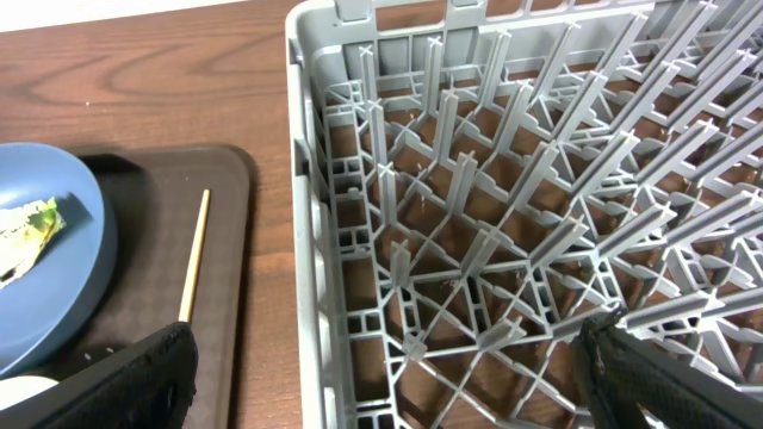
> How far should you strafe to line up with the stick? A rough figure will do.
15 centimeters to the left
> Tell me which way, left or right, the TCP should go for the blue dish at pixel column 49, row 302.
left
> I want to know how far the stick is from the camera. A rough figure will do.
31 centimeters
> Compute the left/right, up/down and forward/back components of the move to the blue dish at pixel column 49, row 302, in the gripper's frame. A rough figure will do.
26 centimeters to the left, 12 centimeters down, 18 centimeters forward
